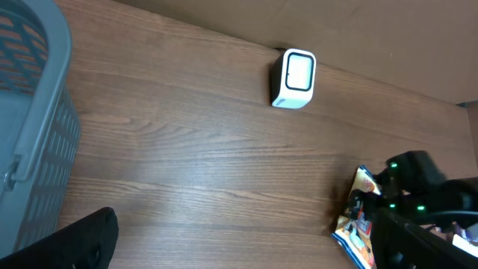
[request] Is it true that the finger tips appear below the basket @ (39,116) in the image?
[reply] Yes.
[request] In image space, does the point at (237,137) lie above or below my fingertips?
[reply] Above.
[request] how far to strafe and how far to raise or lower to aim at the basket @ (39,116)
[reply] 16.2 cm to the left and 0.1 cm up.
